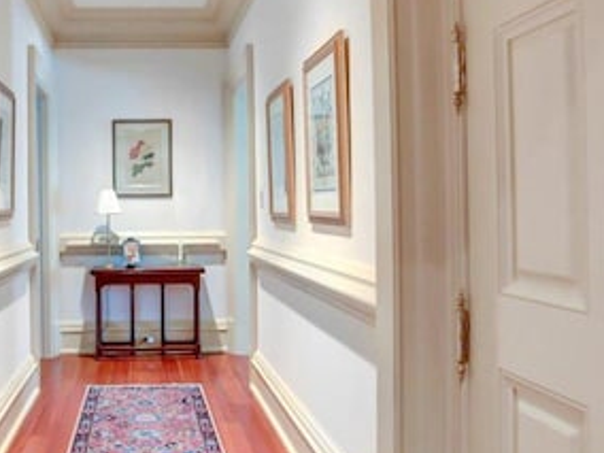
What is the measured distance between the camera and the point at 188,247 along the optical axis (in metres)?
4.73

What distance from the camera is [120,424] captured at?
3.08 meters

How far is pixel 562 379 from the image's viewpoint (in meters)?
1.20

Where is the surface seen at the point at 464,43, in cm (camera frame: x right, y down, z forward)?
(34, -41, 143)

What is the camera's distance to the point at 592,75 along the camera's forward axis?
43.5 inches

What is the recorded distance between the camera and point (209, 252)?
4783 mm

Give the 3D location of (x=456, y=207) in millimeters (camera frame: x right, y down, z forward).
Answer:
(331, -45, 1465)

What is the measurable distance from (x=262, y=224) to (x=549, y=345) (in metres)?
2.61

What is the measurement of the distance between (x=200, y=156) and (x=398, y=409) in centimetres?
358

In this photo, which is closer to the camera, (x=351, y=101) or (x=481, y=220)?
(x=481, y=220)

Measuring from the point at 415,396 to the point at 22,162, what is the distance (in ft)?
9.04

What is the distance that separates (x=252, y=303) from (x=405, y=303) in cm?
260

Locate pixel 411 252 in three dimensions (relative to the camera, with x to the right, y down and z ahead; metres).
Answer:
(0.24, 0.06, 1.48)

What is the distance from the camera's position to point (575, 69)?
1151 mm

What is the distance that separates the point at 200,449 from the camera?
9.33 ft

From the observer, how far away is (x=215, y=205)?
15.8 ft

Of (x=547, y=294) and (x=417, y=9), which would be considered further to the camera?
(x=417, y=9)

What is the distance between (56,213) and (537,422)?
3.96 m

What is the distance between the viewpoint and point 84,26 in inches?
169

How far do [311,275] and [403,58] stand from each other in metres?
1.18

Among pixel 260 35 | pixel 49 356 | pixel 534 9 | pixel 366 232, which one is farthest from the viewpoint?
pixel 49 356

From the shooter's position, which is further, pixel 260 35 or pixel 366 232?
pixel 260 35

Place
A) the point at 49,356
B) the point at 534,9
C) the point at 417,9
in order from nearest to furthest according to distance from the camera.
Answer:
the point at 534,9, the point at 417,9, the point at 49,356
